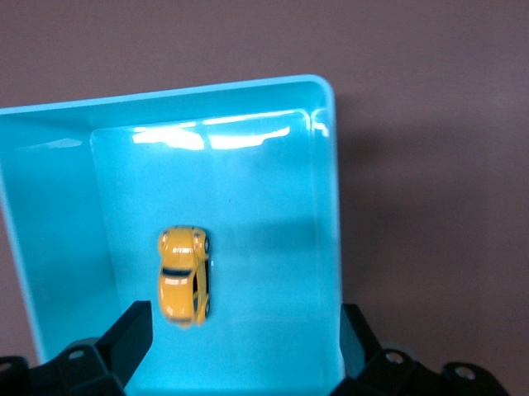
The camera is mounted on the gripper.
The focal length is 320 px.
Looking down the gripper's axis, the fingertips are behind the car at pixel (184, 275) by 138mm.
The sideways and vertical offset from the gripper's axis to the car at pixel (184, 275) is 68mm left and 21mm down.
